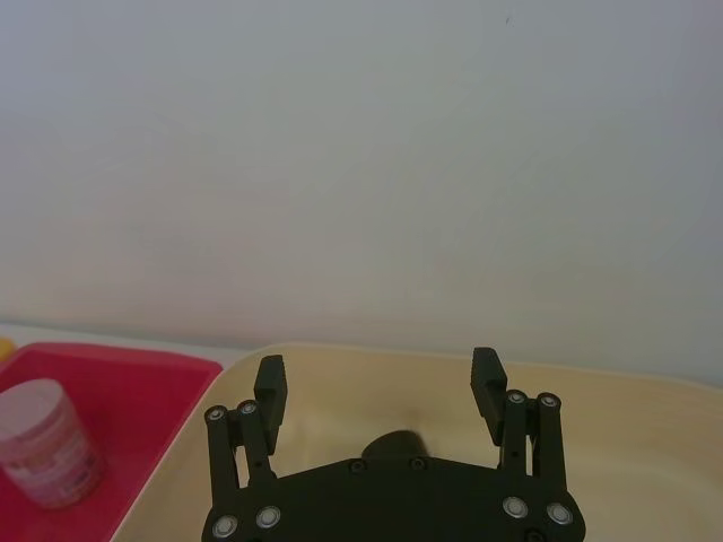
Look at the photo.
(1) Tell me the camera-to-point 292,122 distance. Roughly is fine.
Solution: 12 inches
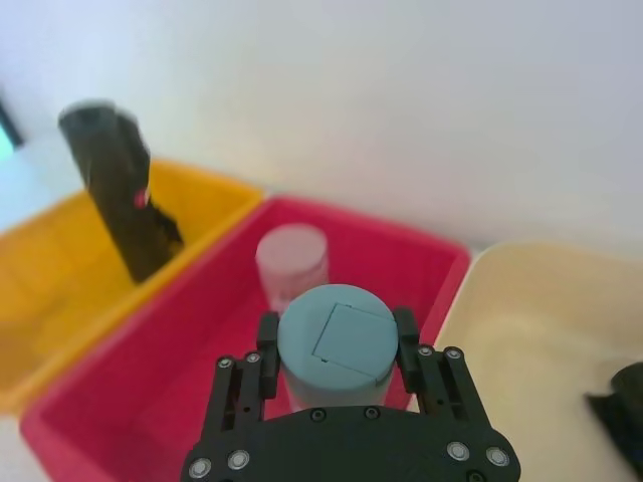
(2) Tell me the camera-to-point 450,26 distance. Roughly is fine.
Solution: 11 inches
